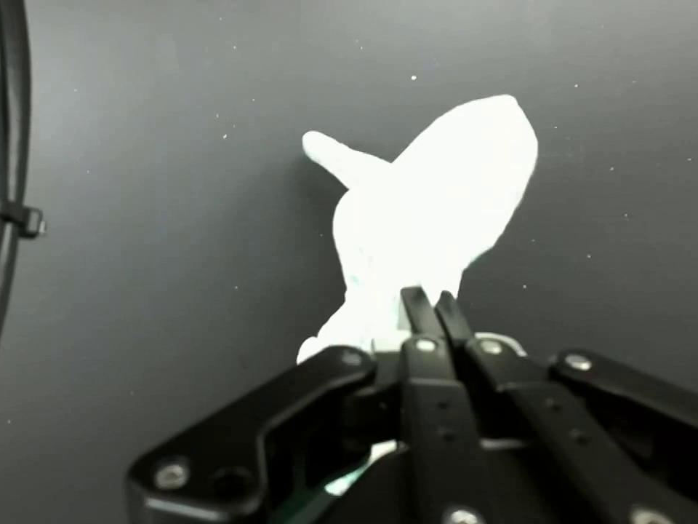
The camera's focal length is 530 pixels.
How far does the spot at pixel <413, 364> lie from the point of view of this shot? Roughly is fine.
Roughly 12 cm.
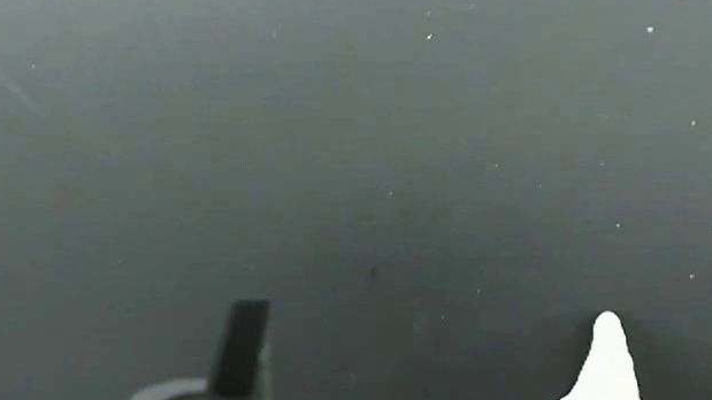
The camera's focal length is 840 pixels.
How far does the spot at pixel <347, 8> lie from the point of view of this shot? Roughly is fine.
Roughly 48 cm.
